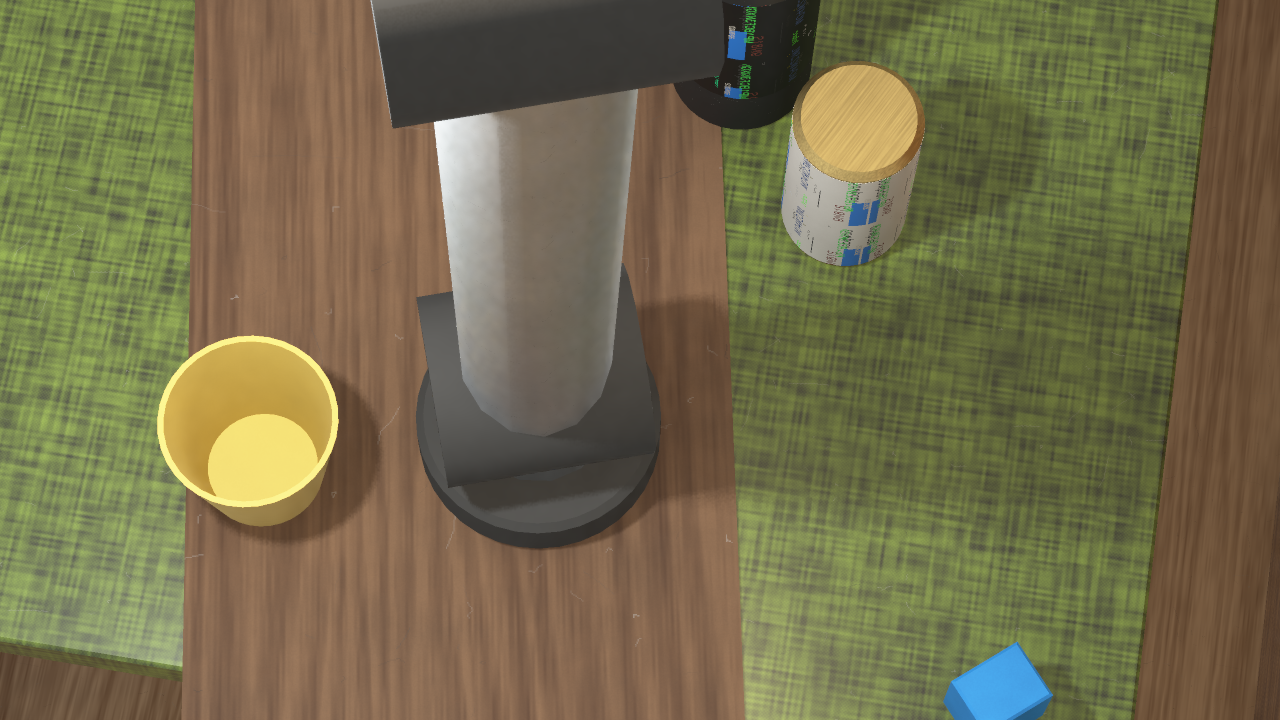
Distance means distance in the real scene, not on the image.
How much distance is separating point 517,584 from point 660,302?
17.0 cm

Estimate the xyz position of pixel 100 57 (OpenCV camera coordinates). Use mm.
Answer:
(-291, -163, 1764)

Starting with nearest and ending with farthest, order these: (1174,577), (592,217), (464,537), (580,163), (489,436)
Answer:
(580,163)
(592,217)
(489,436)
(464,537)
(1174,577)

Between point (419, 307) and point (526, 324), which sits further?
point (419, 307)

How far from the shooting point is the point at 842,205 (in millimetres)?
1644

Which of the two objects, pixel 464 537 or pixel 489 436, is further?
pixel 464 537

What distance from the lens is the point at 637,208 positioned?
5.689ft

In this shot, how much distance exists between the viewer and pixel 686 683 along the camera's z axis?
164.8 centimetres

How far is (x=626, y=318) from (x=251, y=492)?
0.782 feet

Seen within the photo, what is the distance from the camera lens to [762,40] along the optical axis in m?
1.646

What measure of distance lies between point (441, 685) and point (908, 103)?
37.3 centimetres

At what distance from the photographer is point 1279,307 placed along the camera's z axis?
2721 millimetres

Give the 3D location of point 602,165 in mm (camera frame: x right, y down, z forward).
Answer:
(-13, -68, 1148)

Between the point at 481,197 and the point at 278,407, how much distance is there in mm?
533

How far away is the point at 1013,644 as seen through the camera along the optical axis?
1612 mm

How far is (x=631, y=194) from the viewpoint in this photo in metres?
1.737

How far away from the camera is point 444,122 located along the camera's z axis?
44.11 inches
